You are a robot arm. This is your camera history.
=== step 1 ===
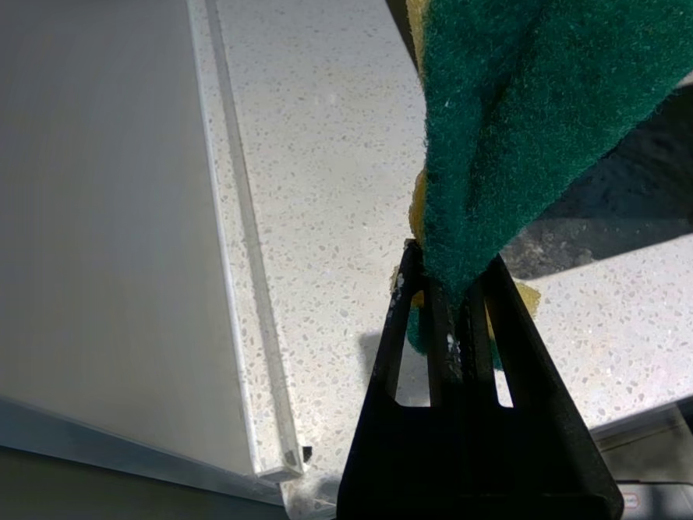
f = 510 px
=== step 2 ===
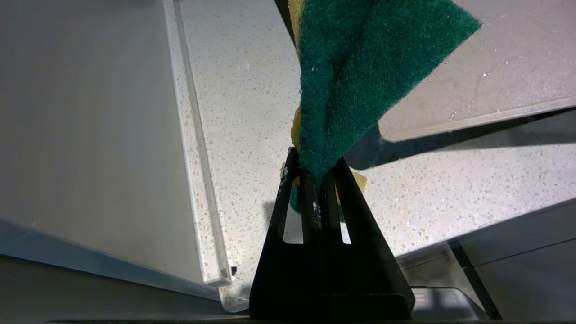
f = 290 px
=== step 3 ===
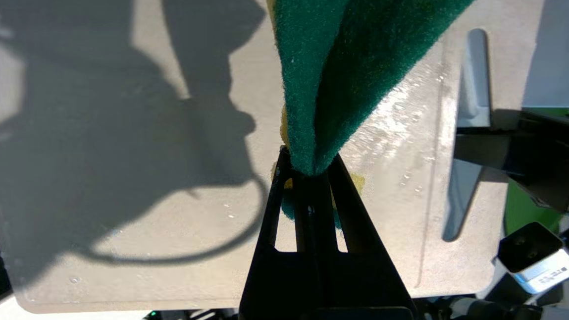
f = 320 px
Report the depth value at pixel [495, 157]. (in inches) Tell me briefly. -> Approximately 8.5 in.
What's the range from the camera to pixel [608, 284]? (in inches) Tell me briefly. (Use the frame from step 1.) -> About 12.4 in from the camera.
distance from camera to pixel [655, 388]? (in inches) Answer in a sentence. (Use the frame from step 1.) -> Pixel [655, 388] sits about 11.0 in away.
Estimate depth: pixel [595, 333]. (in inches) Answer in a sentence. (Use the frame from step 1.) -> That's 11.8 in.
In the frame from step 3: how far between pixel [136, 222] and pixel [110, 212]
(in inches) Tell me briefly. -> Around 0.8 in, point to point.
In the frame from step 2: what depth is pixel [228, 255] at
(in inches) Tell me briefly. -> Maybe 11.7 in.
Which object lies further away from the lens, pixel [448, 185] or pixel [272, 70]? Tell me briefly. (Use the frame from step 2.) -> pixel [272, 70]
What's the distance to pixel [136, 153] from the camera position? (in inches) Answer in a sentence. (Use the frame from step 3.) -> That's 9.0 in.
